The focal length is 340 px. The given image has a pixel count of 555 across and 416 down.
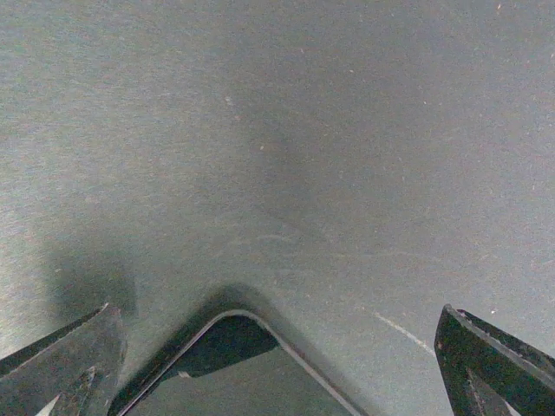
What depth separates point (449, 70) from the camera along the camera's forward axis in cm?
14.6

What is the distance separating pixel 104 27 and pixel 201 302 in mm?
91

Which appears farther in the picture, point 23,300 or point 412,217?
point 412,217

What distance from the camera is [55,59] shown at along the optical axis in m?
0.097

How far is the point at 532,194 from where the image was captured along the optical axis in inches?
6.65

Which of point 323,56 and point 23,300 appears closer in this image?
point 23,300

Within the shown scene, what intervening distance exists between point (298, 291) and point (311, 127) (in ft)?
0.200

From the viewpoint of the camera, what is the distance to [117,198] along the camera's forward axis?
0.344 feet

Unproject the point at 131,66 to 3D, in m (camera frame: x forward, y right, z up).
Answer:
(0.104, -0.045, 0.044)

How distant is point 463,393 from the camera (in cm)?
8.2

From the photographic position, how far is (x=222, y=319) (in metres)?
0.118

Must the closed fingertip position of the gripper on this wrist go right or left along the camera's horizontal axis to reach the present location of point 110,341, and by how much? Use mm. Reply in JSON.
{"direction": "left", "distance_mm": 44}

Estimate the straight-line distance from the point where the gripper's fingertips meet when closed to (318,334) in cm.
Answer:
4.2

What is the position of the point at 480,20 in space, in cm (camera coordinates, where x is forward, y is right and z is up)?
(15.0, 9.0, 8.5)

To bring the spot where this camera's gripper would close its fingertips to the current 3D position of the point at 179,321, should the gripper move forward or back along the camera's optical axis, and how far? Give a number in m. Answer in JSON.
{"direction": "forward", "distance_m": 0.018}

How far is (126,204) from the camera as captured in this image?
10.6cm

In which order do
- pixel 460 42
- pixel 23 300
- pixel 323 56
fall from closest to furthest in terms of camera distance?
pixel 23 300 → pixel 323 56 → pixel 460 42

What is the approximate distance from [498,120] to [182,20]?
143 mm

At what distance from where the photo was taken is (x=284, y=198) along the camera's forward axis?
124mm

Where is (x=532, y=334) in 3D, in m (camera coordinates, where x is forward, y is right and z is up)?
(0.176, 0.132, -0.064)

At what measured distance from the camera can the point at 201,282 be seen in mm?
115

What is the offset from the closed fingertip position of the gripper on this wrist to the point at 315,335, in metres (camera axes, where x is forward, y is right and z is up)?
(0.036, 0.014, -0.015)

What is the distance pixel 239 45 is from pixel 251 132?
0.029 metres

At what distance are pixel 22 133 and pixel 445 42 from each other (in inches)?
6.29

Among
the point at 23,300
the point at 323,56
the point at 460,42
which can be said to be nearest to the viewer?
the point at 23,300

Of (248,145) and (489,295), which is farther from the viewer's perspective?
(489,295)

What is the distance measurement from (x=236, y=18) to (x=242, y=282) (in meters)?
0.090
